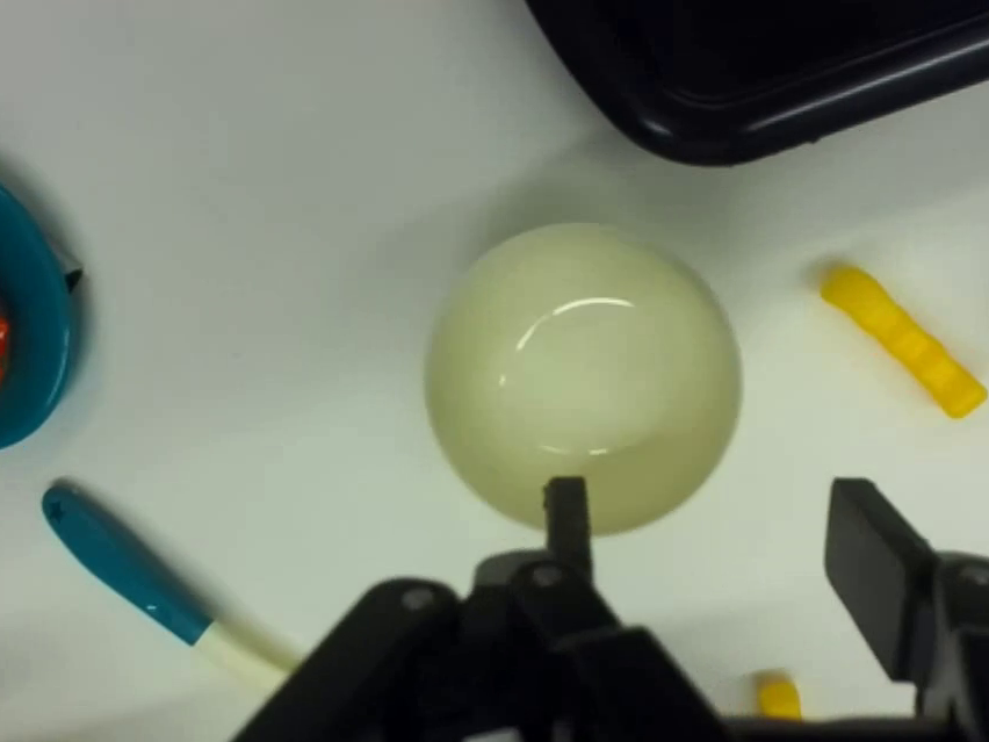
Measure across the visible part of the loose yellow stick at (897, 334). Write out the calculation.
True size ≈ 5.7 cm
Edges: (821, 262), (976, 408)
Size in pixels = √((976 − 821)² + (408 − 262)²) = 213 px
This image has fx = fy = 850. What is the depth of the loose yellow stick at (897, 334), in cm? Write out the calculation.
Distance from the camera = focal length × true size / size in pixels = 850 × 5.7 / 213 = 22.7 cm
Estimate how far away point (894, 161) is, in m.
0.229
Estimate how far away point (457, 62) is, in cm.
23.9
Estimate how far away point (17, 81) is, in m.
0.260
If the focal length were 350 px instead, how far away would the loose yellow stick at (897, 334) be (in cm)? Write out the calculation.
Distance from the camera = focal length × true size / size in pixels = 350 × 5.7 / 213 = 9.4 cm
